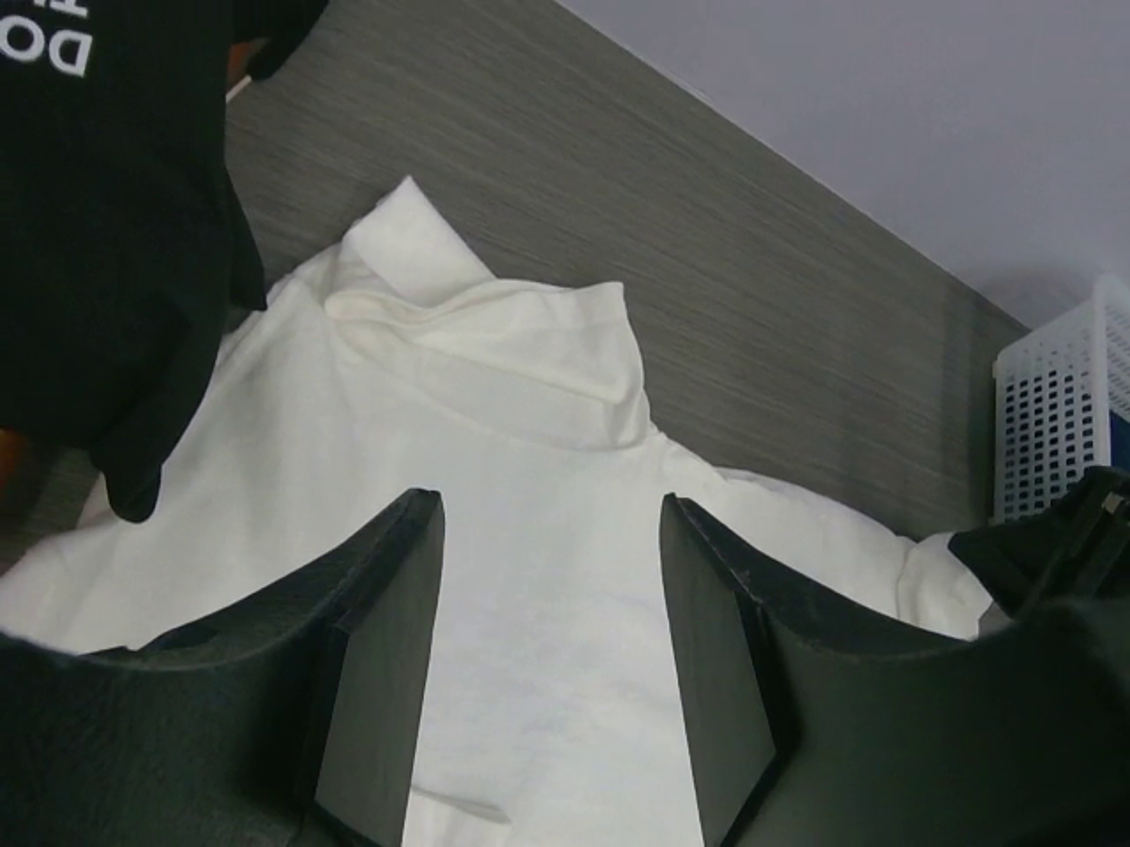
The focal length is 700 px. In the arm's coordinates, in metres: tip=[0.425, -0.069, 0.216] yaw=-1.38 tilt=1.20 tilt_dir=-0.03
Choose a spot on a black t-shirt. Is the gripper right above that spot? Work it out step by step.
Black t-shirt: at (128, 247)
Where the gripper would land: (334, 566)
Offset right in the image ~ -0.094 m
Offset up in the image ~ 0.090 m
Image right, in the arm's axes = (cos(yaw), sin(yaw)) = (cos(-1.38), sin(-1.38)) = (0.190, -0.982)
Image up, in the arm's axes = (-sin(yaw), cos(yaw)) = (0.982, 0.190)
Move = offset right * image right + offset up * image up = -0.094 * (0.190, -0.982) + 0.090 * (0.982, 0.190) = (0.071, 0.109) m
Goal = tip + move = (0.425, -0.069) + (0.071, 0.109) = (0.496, 0.040) m
Distance to move = sqrt(0.071**2 + 0.109**2) = 0.130 m
Lined up (within 0.02 m)? 0.130 >= 0.02, so no
